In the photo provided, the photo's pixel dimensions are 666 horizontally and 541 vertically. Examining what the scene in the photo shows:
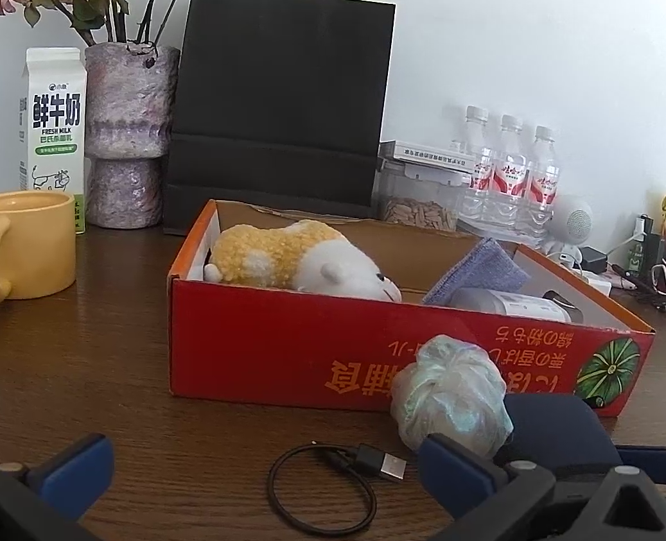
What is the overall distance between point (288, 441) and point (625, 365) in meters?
0.242

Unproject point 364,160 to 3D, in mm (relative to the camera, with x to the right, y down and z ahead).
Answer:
(41, -137, 585)

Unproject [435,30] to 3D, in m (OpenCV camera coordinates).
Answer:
(0.164, -0.366, 0.657)

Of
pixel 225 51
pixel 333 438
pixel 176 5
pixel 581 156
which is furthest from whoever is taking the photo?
pixel 581 156

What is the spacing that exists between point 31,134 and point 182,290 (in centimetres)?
38.5

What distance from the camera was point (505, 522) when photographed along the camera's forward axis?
7.2 cm

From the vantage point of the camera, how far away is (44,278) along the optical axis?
1.129 ft

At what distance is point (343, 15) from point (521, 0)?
0.347 m

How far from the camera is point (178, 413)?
0.241m

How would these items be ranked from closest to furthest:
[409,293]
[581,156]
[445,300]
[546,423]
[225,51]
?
1. [546,423]
2. [445,300]
3. [409,293]
4. [225,51]
5. [581,156]

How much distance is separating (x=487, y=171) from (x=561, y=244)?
18.8 centimetres

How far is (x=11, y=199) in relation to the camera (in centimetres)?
37.0

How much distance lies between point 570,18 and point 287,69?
20.64 inches

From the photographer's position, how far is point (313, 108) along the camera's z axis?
1.848 ft

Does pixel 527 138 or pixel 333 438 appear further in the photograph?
pixel 527 138

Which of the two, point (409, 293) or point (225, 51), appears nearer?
point (409, 293)

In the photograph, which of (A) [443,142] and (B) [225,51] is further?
(A) [443,142]

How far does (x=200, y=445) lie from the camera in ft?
0.716

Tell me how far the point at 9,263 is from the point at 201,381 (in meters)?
0.207

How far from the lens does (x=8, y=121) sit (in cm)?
59.7

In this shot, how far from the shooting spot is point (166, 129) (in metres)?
0.563

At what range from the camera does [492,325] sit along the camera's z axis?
0.261 metres

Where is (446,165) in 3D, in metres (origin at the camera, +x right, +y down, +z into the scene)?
(0.133, -0.122, 0.539)
